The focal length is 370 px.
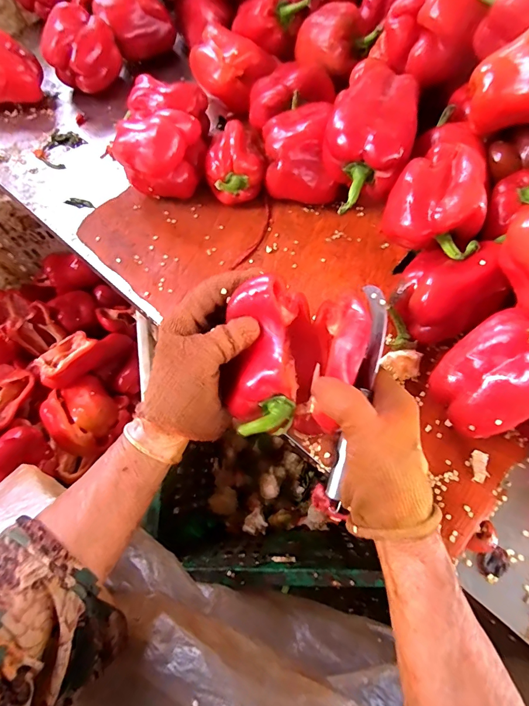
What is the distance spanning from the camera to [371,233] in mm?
438

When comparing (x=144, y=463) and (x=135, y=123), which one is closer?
(x=144, y=463)

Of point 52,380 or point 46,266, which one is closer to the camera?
point 52,380

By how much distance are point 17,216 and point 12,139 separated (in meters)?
0.168

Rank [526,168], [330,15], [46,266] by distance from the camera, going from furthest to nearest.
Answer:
[46,266] > [330,15] > [526,168]

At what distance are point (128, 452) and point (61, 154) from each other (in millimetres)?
455

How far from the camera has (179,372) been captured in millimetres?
288

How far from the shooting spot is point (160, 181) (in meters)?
0.420

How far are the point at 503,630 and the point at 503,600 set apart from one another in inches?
0.80

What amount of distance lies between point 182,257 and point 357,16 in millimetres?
357

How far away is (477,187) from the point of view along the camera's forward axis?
1.041 feet

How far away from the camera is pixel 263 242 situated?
17.27 inches

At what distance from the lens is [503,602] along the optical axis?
0.297m

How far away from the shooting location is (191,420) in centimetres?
29.3

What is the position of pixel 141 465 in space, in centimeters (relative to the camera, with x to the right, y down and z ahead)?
(-9.4, 8.6, 28.5)

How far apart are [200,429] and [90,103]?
1.753 ft

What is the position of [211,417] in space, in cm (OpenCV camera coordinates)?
(-4.3, 5.2, 30.1)

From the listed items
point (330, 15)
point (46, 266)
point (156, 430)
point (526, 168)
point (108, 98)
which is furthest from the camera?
point (46, 266)

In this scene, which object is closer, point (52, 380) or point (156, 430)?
point (156, 430)

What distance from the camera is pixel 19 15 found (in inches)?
25.38

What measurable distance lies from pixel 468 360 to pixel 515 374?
33 millimetres

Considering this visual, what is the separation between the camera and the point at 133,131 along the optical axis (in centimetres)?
38.6

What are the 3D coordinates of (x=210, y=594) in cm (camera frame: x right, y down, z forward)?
(-5.5, 24.4, 37.4)
